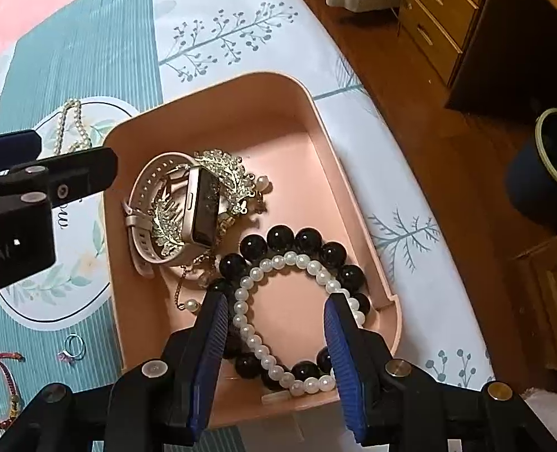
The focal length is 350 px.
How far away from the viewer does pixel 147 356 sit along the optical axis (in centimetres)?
16.5

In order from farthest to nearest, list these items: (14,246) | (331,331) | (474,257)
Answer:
(474,257)
(331,331)
(14,246)

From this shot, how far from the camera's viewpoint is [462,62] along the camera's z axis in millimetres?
752

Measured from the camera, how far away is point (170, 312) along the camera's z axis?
0.650 feet

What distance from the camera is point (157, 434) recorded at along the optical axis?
61 millimetres

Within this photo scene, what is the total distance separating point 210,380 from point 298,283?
110mm

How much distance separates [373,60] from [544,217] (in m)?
0.727

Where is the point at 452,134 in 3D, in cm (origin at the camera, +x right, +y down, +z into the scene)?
(51.8, -27.0, 91.3)

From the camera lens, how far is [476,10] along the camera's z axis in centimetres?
58.7

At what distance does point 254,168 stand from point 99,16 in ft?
0.997

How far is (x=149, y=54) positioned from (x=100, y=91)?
5.6 cm

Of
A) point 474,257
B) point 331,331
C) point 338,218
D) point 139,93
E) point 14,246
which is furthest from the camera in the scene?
point 474,257

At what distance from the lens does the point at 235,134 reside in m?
0.221

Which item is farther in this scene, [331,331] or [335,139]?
[335,139]

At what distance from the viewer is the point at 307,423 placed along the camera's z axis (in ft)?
0.560

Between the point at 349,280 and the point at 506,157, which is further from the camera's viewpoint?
the point at 506,157

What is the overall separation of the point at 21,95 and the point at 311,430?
0.433 metres

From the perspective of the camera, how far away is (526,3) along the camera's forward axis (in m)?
0.515

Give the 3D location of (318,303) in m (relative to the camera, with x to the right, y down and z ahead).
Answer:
(0.022, 0.043, 0.187)

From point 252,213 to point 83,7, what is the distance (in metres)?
0.388

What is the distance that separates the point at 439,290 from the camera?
182mm

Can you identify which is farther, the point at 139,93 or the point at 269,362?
the point at 139,93

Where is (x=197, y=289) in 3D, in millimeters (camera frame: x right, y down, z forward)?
(-48, 38, 200)
